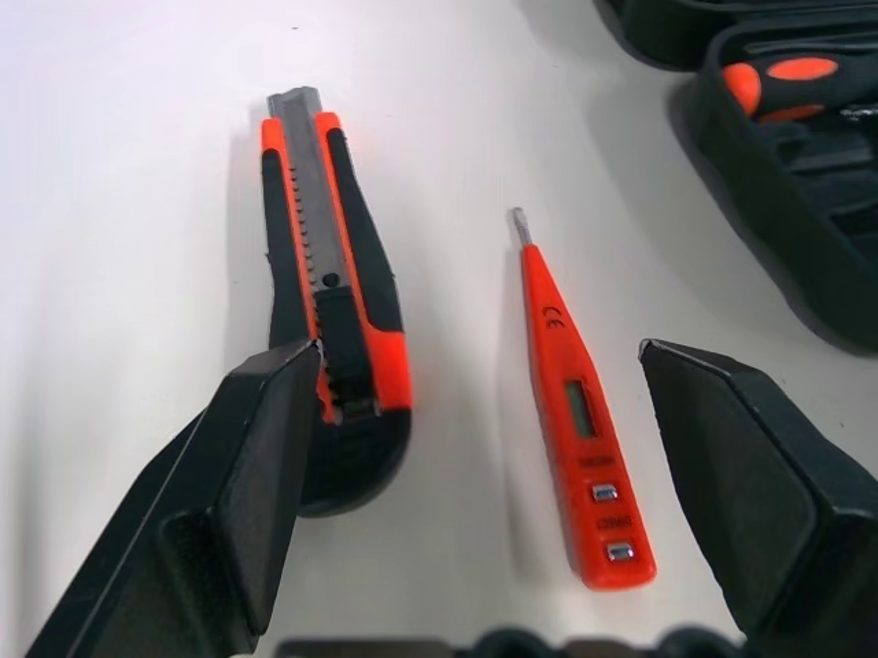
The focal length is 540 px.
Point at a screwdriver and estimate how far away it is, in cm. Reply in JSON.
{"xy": [605, 531], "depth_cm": 13.0}
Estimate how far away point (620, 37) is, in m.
0.237
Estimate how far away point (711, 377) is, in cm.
7.9
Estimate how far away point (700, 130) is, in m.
0.203
